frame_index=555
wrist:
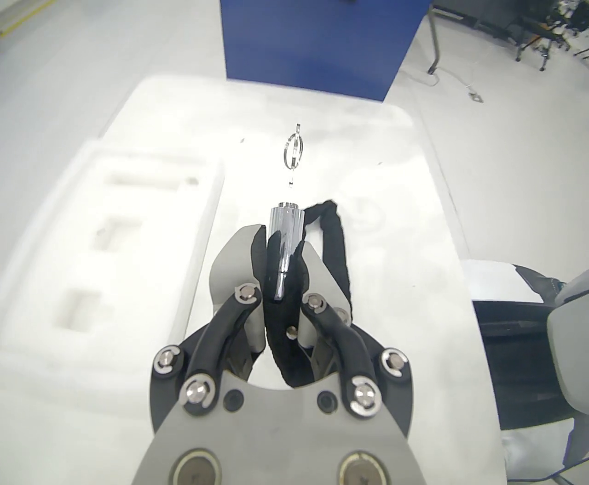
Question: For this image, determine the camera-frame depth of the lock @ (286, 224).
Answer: 120 mm.

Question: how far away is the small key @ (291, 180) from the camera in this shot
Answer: 368 mm.

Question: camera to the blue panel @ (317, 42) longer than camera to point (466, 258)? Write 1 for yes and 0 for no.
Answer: 0

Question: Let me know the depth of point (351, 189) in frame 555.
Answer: 373 mm.

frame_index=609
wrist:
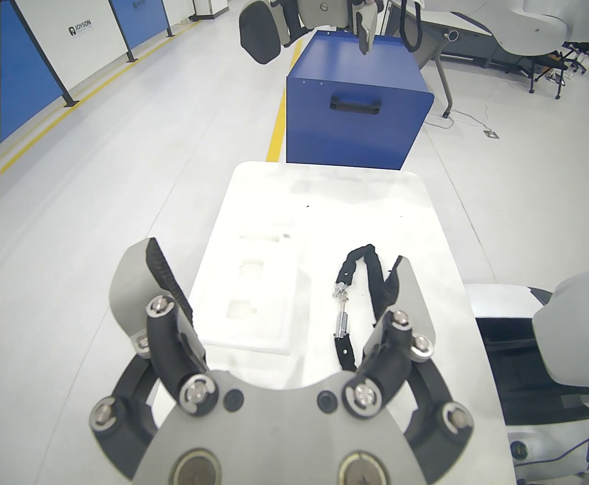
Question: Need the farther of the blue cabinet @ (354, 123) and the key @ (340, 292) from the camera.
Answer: The blue cabinet.

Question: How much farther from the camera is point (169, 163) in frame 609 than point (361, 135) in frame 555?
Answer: 1252 mm.

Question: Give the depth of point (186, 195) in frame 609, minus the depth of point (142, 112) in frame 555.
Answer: 1085 mm.

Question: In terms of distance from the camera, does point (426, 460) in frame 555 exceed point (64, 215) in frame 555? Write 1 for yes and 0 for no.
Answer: 0

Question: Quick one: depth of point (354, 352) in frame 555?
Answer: 70 mm.

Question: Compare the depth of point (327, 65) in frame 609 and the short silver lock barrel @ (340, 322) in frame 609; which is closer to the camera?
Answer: The short silver lock barrel @ (340, 322) in frame 609.

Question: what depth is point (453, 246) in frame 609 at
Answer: 1279 mm.

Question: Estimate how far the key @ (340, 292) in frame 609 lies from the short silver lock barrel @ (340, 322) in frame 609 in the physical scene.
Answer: 64 mm.

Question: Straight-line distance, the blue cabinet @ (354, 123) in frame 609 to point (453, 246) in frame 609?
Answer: 1081 mm.

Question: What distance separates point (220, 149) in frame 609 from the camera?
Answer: 1793 mm.

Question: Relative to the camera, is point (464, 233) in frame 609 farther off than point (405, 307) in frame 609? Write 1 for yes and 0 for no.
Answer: 1

